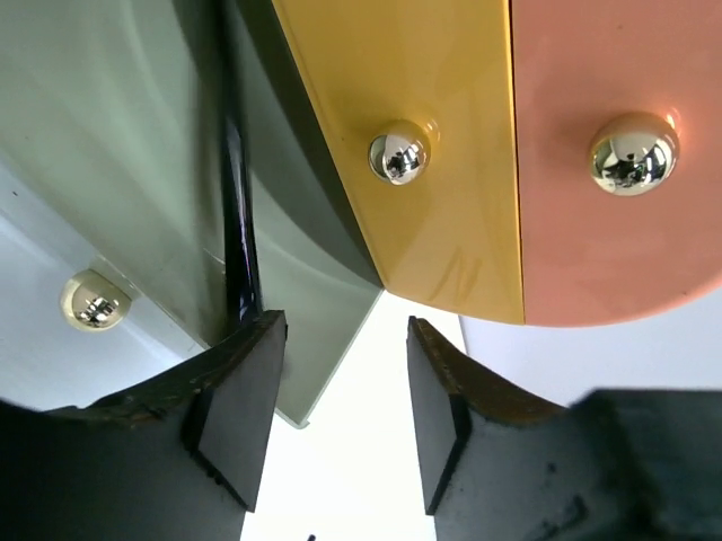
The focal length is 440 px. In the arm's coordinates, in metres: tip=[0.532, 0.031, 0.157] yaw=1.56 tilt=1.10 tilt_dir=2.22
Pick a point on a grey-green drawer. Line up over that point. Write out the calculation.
Grey-green drawer: pixel (125, 169)
Going straight down, the gripper lands at: (120, 262)
Offset right in the image ≈ 0.002 m
Offset up in the image ≈ 0.046 m
Image right, in the arm's axes = (cos(yaw), sin(yaw)) = (cos(1.56), sin(1.56)) = (0.011, 1.000)
Image up, in the arm's axes = (-sin(yaw), cos(yaw)) = (-1.000, 0.011)
Move = offset right · image right + offset up · image up = 0.002 · (0.011, 1.000) + 0.046 · (-1.000, 0.011) = (-0.046, 0.003) m
Target = tip + move = (0.532, 0.031) + (-0.046, 0.003) = (0.486, 0.034) m
Distance to move = √((-0.046)² + 0.003²) = 0.046 m
Lined up before moving (within 0.02 m)? 0.046 ≥ 0.02, so no
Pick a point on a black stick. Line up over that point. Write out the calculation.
Black stick: pixel (234, 203)
Going straight down, the gripper lands at: (120, 262)
Offset right in the image ≈ 0.048 m
Offset up in the image ≈ 0.027 m
Image right, in the arm's axes = (cos(yaw), sin(yaw)) = (cos(1.56), sin(1.56)) = (0.011, 1.000)
Image up, in the arm's axes = (-sin(yaw), cos(yaw)) = (-1.000, 0.011)
Move = offset right · image right + offset up · image up = 0.048 · (0.011, 1.000) + 0.027 · (-1.000, 0.011) = (-0.026, 0.048) m
Target = tip + move = (0.532, 0.031) + (-0.026, 0.048) = (0.506, 0.079) m
Distance to move = √((-0.026)² + 0.048²) = 0.055 m
Lined up before moving (within 0.02 m)? 0.055 ≥ 0.02, so no
